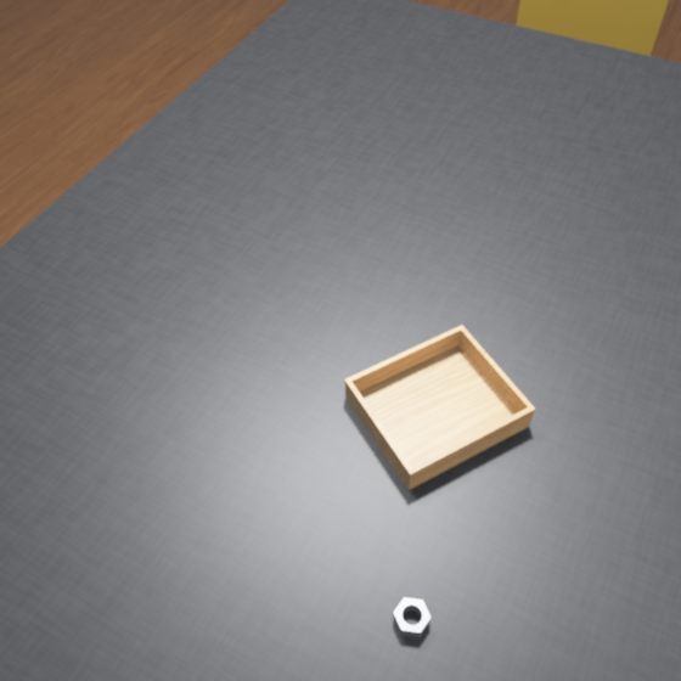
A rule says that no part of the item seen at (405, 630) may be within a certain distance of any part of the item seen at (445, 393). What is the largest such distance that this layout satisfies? roughly 12.9 centimetres
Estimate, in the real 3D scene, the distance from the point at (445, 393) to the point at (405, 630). roughly 29.8 centimetres
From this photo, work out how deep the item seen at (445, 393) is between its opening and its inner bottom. roughly 3.2 centimetres
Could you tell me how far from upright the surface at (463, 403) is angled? roughly 90°
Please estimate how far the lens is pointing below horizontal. roughly 51°
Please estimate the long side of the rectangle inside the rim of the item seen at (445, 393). roughly 16.2 centimetres
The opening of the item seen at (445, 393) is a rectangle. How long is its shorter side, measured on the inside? roughly 13.7 centimetres
